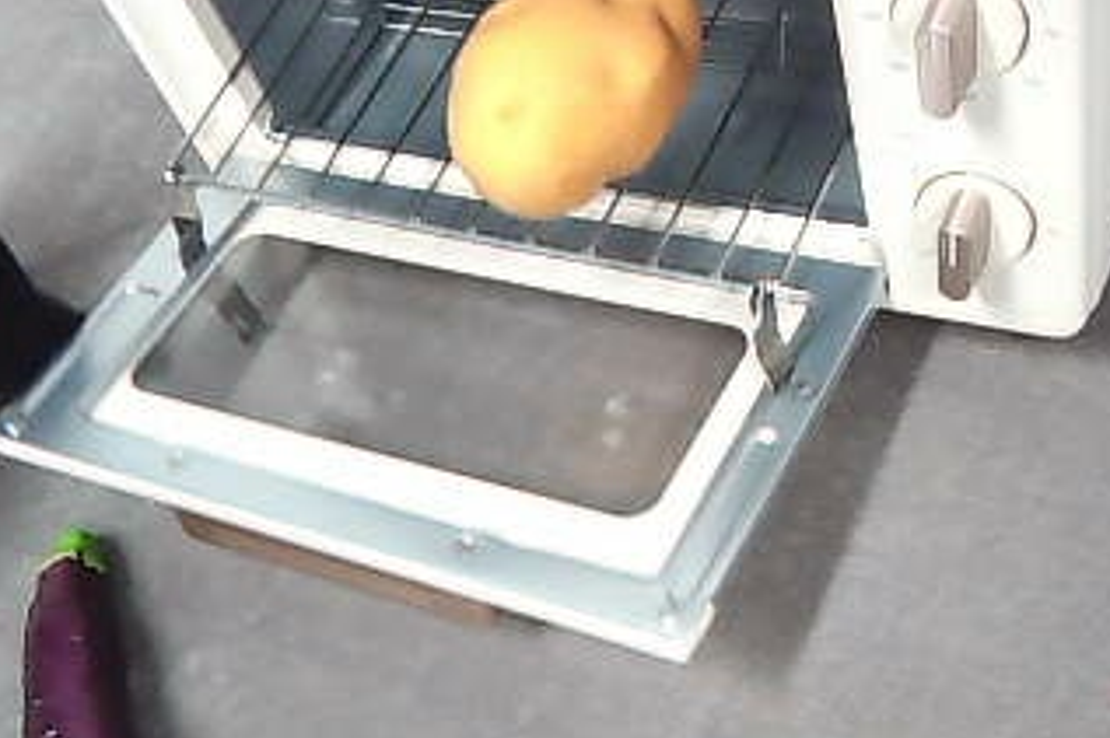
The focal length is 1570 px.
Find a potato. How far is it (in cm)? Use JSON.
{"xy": [576, 75], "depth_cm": 45.9}
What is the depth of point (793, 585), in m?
0.527
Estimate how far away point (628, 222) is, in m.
0.570
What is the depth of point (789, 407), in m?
0.499
